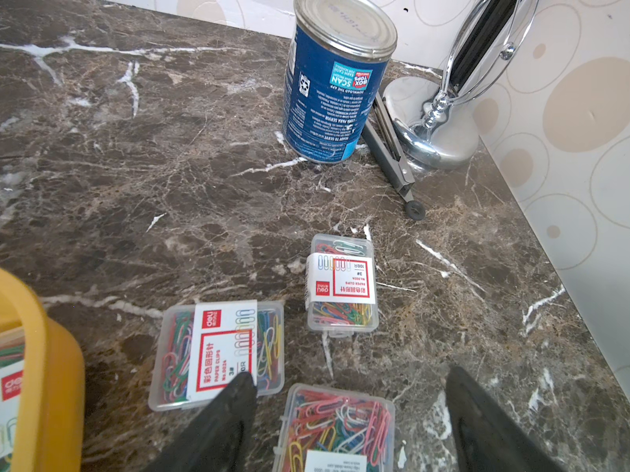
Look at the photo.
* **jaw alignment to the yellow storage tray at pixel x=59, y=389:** 4.9 inches to the left, 0.7 inches down
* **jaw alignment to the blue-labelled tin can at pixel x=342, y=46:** 0.3 inches to the left, 4.6 inches up
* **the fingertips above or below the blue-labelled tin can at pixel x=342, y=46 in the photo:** below
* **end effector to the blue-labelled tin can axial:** 6.4 inches
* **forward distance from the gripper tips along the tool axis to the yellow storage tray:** 0.4 inches
